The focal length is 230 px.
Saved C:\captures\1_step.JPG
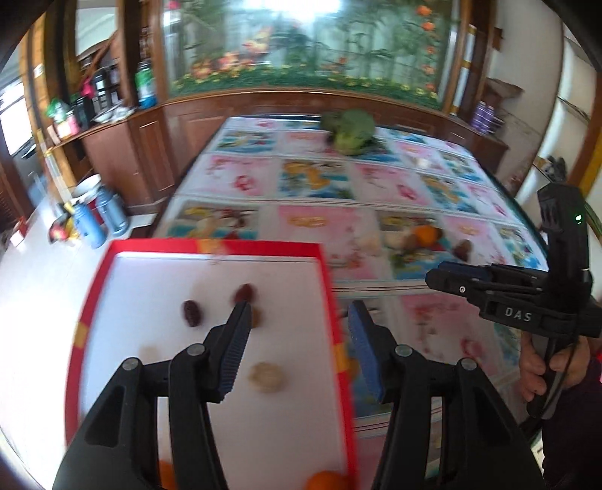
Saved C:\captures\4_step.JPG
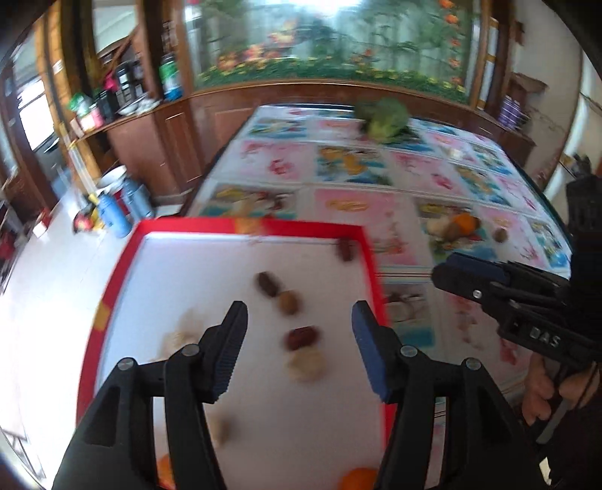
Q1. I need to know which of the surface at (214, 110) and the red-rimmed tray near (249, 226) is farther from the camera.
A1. The surface at (214, 110).

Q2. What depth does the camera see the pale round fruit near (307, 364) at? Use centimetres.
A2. 15.2 centimeters.

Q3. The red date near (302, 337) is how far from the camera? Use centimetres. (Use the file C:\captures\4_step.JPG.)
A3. 16.7 centimeters.

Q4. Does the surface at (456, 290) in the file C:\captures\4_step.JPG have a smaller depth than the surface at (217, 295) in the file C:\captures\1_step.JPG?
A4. Yes.

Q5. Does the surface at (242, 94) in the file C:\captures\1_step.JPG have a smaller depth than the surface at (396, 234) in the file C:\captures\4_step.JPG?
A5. No.

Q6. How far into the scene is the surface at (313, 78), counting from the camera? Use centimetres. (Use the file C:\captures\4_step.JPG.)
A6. 100.9 centimeters.

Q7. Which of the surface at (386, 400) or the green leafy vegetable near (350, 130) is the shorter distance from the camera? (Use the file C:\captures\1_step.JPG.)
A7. The surface at (386, 400).

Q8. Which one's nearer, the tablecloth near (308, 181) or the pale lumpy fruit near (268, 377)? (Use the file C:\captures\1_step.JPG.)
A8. The pale lumpy fruit.

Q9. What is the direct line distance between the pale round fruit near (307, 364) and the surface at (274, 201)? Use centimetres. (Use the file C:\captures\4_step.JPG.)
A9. 21.3 centimeters.

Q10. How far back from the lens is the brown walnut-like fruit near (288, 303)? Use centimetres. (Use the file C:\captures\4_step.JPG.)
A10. 18.5 centimeters.

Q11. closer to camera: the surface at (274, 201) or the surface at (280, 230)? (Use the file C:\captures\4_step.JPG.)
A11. The surface at (280, 230).

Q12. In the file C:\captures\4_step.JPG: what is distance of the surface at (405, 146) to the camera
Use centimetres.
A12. 42.2 centimeters.

